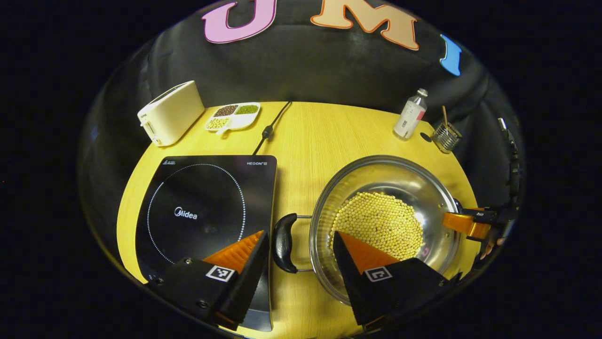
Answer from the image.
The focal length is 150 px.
<question>distance camera the spot at (330,117)
A. 90mm
B. 42mm
C. 190mm
D. 402mm</question>
<answer>D.</answer>
<question>distance camera the spot at (415,130)
A. 1543mm
B. 788mm
C. 206mm
D. 403mm</question>
<answer>D.</answer>
<question>distance camera the spot at (383,195)
A. 227mm
B. 679mm
C. 392mm
D. 1174mm</question>
<answer>A.</answer>
<question>distance camera the spot at (184,115)
A. 106mm
B. 221mm
C. 318mm
D. 153mm</question>
<answer>C.</answer>
